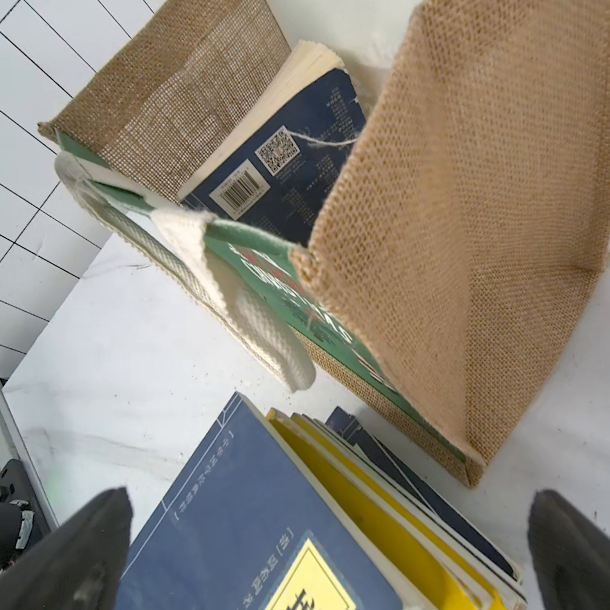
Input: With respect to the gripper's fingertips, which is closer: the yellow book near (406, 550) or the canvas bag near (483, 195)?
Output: The yellow book
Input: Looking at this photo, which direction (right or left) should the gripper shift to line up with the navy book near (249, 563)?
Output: Left
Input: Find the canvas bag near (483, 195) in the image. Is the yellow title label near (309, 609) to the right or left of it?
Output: Left
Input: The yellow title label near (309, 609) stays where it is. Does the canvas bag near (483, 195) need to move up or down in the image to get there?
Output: Down
